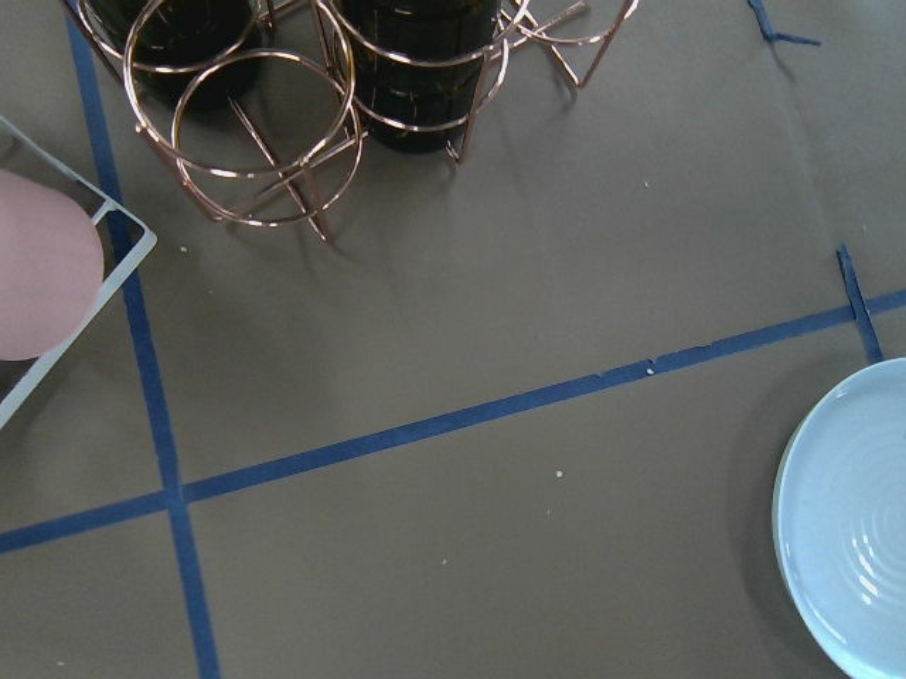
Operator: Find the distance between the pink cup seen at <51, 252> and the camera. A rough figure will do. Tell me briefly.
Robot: Depth: 26 cm.
